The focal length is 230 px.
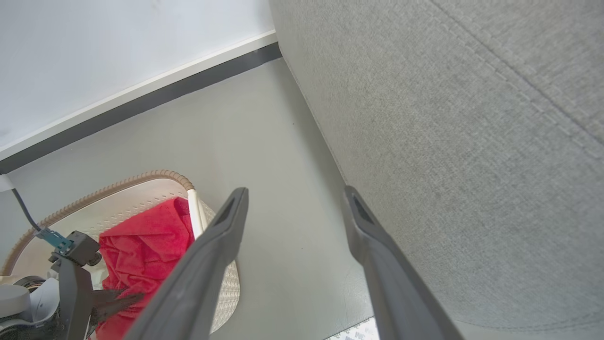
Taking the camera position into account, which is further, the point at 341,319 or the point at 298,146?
the point at 298,146

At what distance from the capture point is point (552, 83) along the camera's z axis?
84 millimetres

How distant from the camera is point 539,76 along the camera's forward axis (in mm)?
86

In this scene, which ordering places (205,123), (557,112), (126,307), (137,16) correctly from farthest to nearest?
1. (205,123)
2. (137,16)
3. (126,307)
4. (557,112)

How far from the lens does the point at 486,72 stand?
99 millimetres

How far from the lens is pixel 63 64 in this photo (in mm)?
411

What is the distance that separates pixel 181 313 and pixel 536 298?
0.517 feet

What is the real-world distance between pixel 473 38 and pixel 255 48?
508 mm

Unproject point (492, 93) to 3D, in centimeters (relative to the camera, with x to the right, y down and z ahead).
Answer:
(8.2, -3.3, 9.8)

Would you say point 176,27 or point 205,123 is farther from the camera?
point 205,123

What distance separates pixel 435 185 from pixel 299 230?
27.4 cm

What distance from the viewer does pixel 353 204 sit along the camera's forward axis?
3.75 inches

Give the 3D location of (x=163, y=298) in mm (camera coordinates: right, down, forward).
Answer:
(-37, 35, 60)

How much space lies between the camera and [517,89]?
0.299ft

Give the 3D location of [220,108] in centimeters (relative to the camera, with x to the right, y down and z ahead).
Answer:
(-18.9, -13.8, 53.3)

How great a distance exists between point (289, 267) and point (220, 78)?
455 mm

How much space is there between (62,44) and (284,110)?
0.416 m

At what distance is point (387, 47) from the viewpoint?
5.46 inches

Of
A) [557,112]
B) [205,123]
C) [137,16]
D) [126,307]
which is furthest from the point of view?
[205,123]

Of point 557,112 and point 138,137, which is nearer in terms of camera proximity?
point 557,112

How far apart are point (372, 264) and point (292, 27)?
0.295 metres

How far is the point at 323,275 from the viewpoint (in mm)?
343

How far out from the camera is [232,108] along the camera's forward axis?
523 millimetres
